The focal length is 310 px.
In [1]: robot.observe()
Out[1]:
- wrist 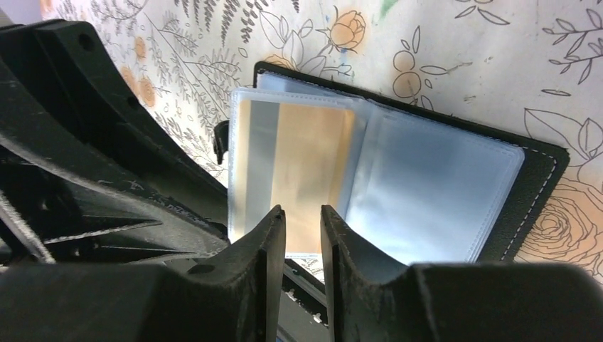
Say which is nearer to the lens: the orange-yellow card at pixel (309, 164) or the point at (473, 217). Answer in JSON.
{"answer": "point at (473, 217)"}
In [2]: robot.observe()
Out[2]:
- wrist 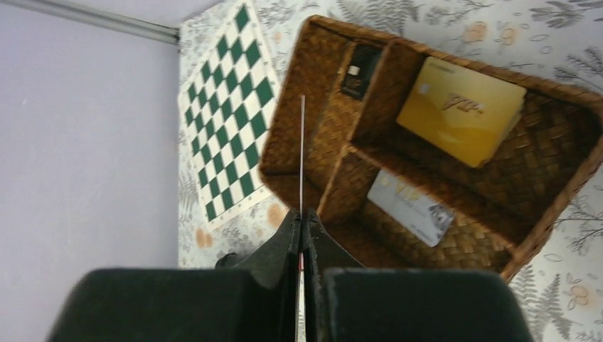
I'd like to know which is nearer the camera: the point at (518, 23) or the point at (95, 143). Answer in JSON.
{"answer": "point at (518, 23)"}
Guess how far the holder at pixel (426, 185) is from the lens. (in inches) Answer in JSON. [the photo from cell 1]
{"answer_in": 5.2}
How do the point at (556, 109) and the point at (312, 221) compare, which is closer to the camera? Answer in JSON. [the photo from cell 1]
{"answer": "point at (556, 109)"}
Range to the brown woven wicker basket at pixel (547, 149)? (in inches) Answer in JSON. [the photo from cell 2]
{"answer_in": 9.1}
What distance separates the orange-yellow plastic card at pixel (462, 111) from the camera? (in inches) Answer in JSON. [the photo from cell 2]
{"answer_in": 10.0}
